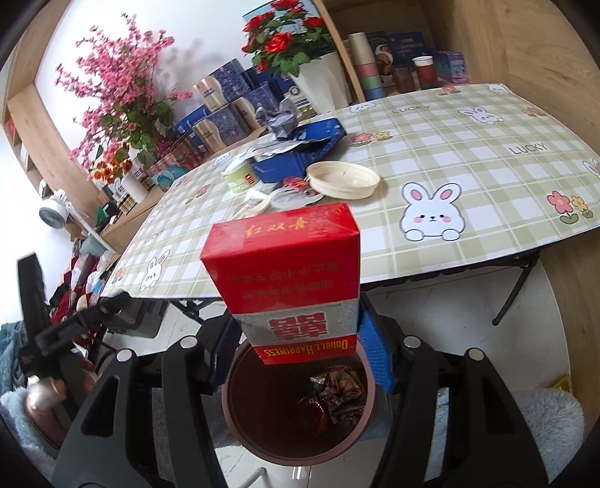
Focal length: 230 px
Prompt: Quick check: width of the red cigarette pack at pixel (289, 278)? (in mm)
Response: 55mm

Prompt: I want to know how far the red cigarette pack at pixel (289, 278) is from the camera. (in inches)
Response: 3.2in

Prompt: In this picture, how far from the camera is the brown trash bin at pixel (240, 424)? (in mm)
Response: 283mm

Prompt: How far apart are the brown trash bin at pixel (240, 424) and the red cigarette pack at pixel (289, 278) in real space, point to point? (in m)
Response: 0.367m

